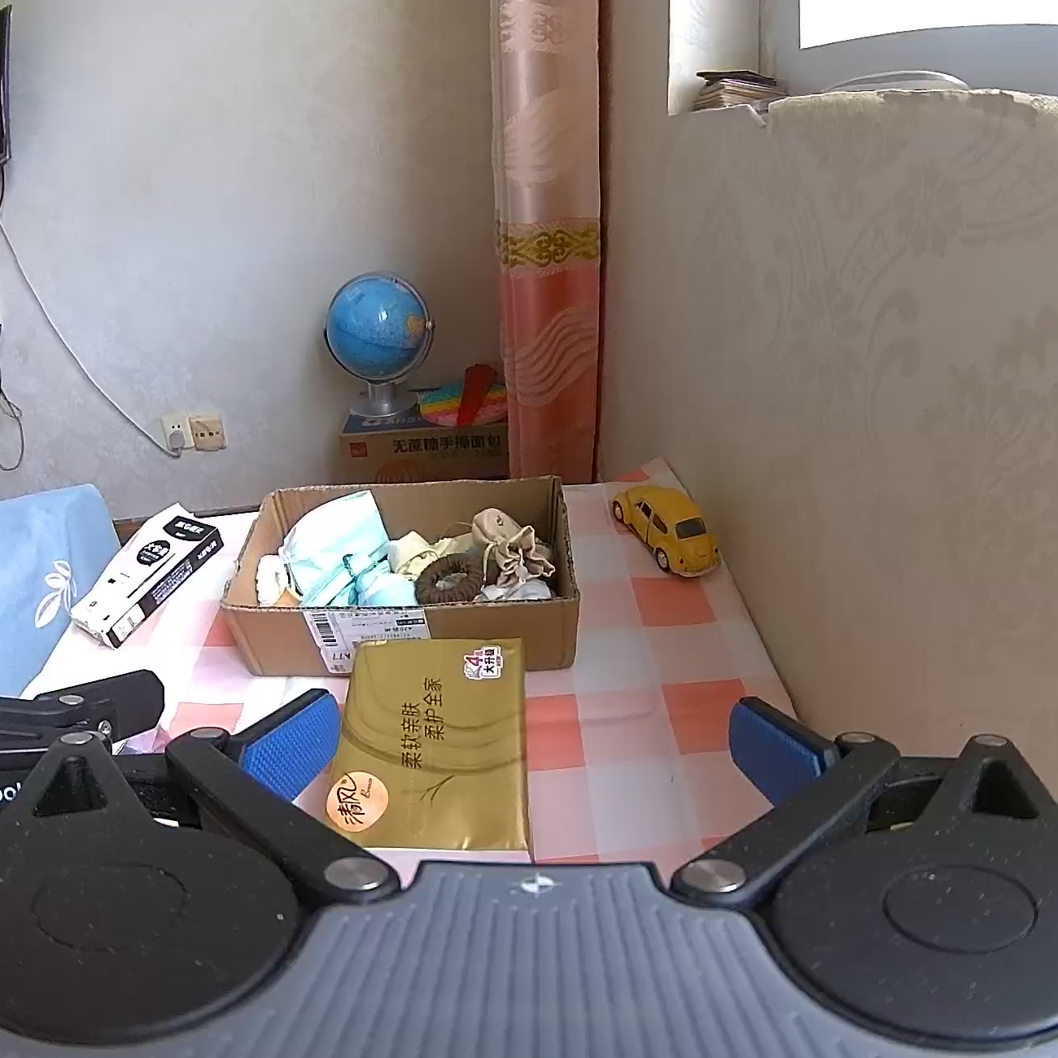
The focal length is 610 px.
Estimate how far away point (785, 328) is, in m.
0.350
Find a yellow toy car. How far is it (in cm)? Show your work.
Pixel: (659, 516)
Edges: (649, 547), (695, 504)
Apparent size = sqrt((695 - 649)^2 + (547 - 504)^2) = 63 px
Real size ≈ 5.2 cm
Distance from the camera = focal length * real size / apparent size = 610 * 5.2 / 63 = 50.3 cm
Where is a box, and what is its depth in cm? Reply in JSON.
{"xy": [279, 640], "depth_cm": 36.3}
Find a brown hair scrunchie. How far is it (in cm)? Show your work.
Pixel: (446, 567)
Edges: (415, 581), (483, 576)
Apparent size = sqrt((483 - 415)^2 + (581 - 576)^2) = 68 px
Real size ≈ 4.6 cm
Distance from the camera = focal length * real size / apparent size = 610 * 4.6 / 68 = 41.3 cm
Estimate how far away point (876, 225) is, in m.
0.234
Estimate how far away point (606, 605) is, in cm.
44.6
